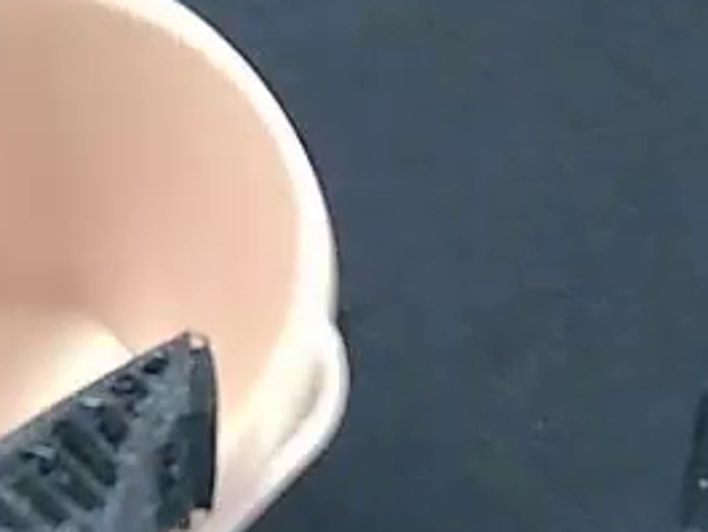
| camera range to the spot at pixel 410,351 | 36.2 cm |
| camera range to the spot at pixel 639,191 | 41.3 cm |
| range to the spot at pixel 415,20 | 40.5 cm |
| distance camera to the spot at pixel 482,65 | 40.8 cm |
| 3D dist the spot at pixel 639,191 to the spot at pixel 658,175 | 1.1 cm |
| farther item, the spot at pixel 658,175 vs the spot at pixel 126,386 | The spot at pixel 658,175 |
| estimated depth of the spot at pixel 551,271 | 38.9 cm |
